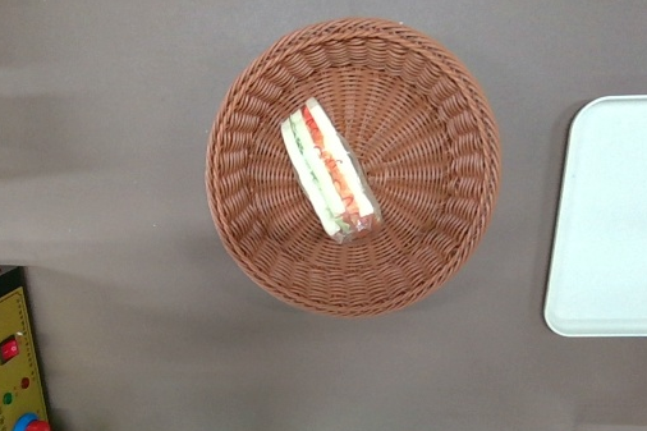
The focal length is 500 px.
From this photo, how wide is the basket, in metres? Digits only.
0.288
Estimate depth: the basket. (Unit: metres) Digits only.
0.545
